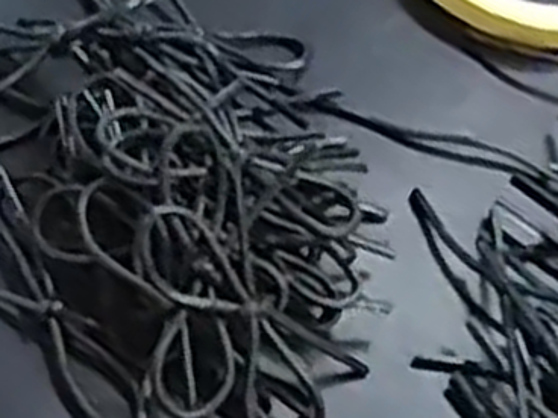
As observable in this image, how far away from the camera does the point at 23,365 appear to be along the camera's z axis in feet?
1.013

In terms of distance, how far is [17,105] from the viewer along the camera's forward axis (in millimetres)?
341

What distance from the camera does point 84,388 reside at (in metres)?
0.308

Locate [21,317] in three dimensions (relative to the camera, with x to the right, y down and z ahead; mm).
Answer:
(-69, 29, 311)

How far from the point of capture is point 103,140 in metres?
0.306

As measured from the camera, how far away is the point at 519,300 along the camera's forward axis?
33.3 centimetres

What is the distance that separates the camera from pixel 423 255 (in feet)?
1.128

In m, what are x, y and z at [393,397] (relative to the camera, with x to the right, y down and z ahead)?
(0.031, 0.051, 0.327)

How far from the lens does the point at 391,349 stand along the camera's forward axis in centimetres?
33.3

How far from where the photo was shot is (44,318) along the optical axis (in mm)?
310

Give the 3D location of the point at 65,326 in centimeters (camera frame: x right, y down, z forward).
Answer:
(-5.7, 3.2, 31.3)

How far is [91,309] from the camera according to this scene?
1.035 feet
